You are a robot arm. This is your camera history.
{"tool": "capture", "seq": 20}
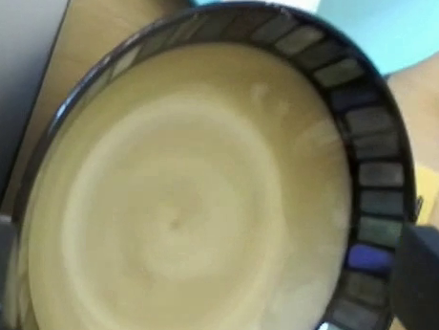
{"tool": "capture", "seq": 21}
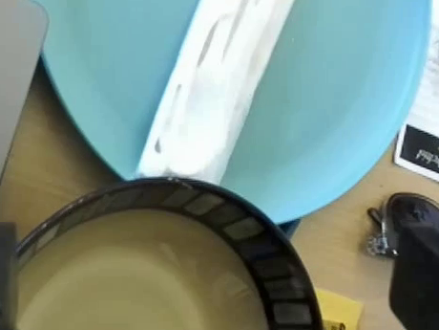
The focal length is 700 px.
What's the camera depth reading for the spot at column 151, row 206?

34.0 cm

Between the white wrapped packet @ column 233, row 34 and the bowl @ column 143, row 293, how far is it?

15.0 cm

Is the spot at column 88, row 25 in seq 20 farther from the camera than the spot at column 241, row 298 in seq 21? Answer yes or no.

no

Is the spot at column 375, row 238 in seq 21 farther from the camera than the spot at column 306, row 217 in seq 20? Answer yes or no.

yes

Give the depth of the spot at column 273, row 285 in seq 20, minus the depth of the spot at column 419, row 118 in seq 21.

-13.3 cm

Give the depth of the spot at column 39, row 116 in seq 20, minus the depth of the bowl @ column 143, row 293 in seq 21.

-6.8 cm

